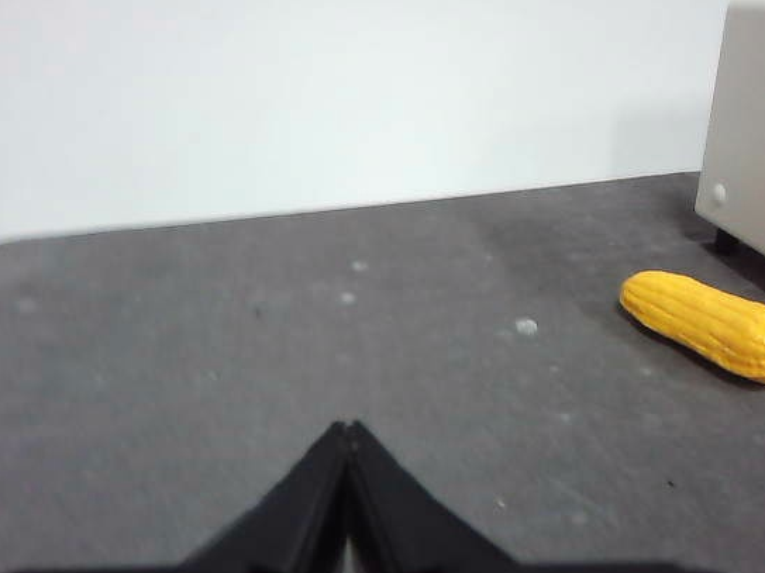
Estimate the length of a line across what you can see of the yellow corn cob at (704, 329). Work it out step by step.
Real size ≈ 4.2 cm
Endpoints: (696, 351), (719, 290)
Apparent size = √((719 - 696)² + (351 - 290)²) = 65 px
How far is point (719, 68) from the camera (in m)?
0.513
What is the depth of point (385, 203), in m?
0.771
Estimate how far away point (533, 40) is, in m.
0.708
